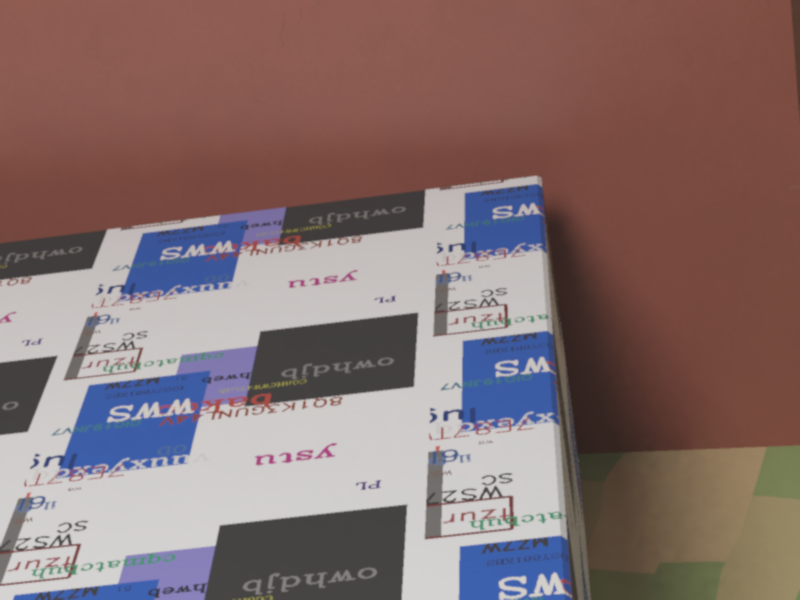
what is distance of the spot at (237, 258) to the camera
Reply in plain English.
The depth is 38.0 cm.
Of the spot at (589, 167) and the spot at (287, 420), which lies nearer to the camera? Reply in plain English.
Looks like the spot at (287, 420).
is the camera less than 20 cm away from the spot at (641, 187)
nope
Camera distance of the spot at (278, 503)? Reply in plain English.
Estimated at 29.9 cm.
